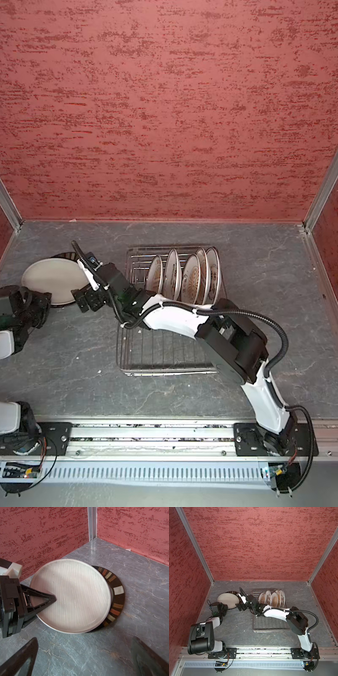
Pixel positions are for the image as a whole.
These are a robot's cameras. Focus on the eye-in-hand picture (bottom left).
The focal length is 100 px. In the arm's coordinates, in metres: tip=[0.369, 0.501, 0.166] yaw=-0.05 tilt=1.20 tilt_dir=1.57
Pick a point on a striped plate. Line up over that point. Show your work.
Striped plate: pixel (117, 593)
Going straight down, the gripper lands at: (90, 662)
Error right in the picture: about 0.090 m
Error up in the picture: about 0.149 m
Picture right, in the arm's axes = (cos(yaw), sin(yaw)) = (cos(-0.05), sin(-0.05)) = (0.999, -0.050)
Picture up, in the arm's axes = (-sin(yaw), cos(yaw)) = (0.050, 0.999)
Move = error right * picture right + error up * picture up = 0.090 * (0.999, -0.050) + 0.149 * (0.050, 0.999) = (0.097, 0.144) m
Target = tip + move = (0.369, 0.501) + (0.097, 0.144) = (0.466, 0.645) m
Length of the move = sqrt(0.097^2 + 0.144^2) = 0.174 m
Lined up before moving (within 0.02 m)? 0.174 >= 0.02, so no
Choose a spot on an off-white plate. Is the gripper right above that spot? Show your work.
Off-white plate: pixel (73, 597)
Going straight down, the gripper lands at: (90, 662)
Error right in the picture: about -0.033 m
Error up in the picture: about 0.126 m
Picture right, in the arm's axes = (cos(yaw), sin(yaw)) = (cos(-0.05), sin(-0.05)) = (0.999, -0.050)
Picture up, in the arm's axes = (-sin(yaw), cos(yaw)) = (0.050, 0.999)
Move = error right * picture right + error up * picture up = -0.033 * (0.999, -0.050) + 0.126 * (0.050, 0.999) = (-0.027, 0.128) m
Target = tip + move = (0.369, 0.501) + (-0.027, 0.128) = (0.342, 0.629) m
Length of the move = sqrt((-0.027)^2 + 0.128^2) = 0.131 m
Lined up (within 0.02 m)? 0.131 >= 0.02, so no
